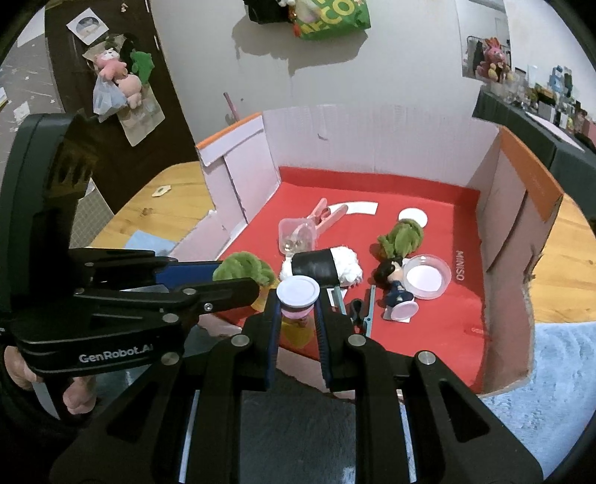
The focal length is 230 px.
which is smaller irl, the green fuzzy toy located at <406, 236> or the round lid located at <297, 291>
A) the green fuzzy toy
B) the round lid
B) the round lid
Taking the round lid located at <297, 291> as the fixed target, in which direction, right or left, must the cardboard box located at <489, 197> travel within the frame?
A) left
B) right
A) left
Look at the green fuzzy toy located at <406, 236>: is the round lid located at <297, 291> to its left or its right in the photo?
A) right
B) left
B) left
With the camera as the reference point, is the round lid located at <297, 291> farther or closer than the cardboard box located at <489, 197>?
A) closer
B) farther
A) closer
